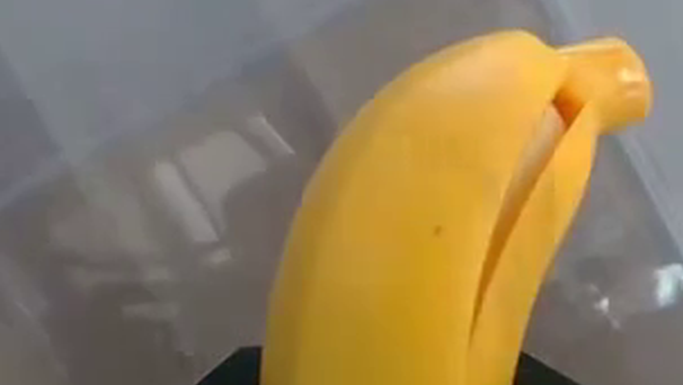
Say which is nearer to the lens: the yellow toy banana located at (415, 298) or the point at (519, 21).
That's the yellow toy banana located at (415, 298).
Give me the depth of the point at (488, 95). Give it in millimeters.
Its depth is about 85 mm.
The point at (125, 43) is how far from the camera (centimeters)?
About 13.3 cm from the camera.
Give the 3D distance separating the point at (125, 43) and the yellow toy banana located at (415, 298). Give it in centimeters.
Somewhere around 8.1 cm.
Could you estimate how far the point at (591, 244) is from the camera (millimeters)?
Roughly 134 mm.
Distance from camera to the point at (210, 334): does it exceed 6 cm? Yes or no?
yes
